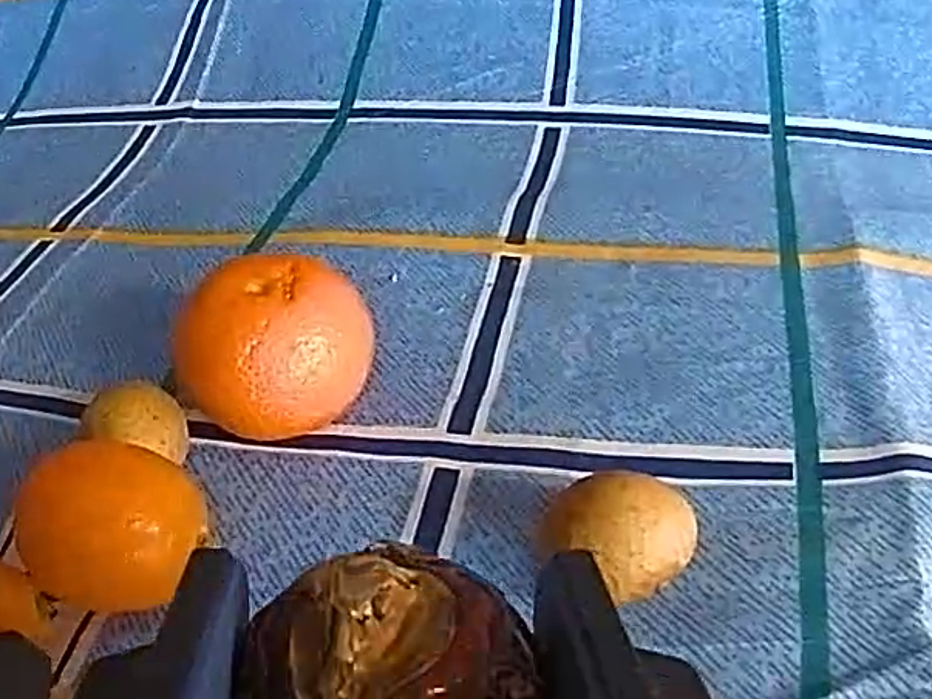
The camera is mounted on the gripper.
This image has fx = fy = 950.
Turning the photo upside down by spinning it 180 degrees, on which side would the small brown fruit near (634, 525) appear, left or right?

left

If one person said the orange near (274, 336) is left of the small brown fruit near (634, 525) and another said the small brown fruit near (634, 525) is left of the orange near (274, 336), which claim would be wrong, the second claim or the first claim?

the second claim

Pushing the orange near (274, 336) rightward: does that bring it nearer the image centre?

yes

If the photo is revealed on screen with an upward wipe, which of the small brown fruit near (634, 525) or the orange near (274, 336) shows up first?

the small brown fruit

